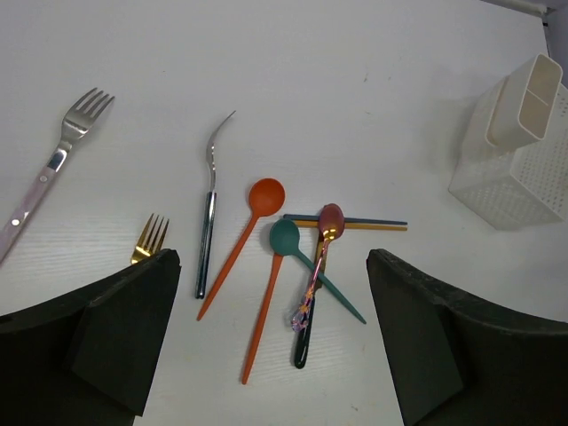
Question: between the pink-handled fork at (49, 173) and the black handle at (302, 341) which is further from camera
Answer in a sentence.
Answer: Of the pink-handled fork at (49, 173) and the black handle at (302, 341), the more remote from the camera is the black handle.

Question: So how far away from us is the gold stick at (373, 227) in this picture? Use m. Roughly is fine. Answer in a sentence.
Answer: Looking through the camera, the gold stick at (373, 227) is about 0.46 m away.

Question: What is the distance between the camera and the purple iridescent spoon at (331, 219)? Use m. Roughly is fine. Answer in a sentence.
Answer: Relative to the camera, the purple iridescent spoon at (331, 219) sits at a depth of 0.43 m.

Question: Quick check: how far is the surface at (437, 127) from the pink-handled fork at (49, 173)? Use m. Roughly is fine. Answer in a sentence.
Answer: The 3D distance between the surface at (437, 127) and the pink-handled fork at (49, 173) comes to 0.52 m.

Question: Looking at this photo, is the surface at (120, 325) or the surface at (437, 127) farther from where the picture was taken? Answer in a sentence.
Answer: Comparing the surface at (120, 325) with the surface at (437, 127), the object at greater depth is the surface at (437, 127).

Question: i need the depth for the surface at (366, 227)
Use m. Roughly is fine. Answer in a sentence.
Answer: The range from the camera to the surface at (366, 227) is 0.46 m.

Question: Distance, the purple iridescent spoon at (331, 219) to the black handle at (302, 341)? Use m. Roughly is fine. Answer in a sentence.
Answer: distance from the purple iridescent spoon at (331, 219) to the black handle at (302, 341) is roughly 0.15 m

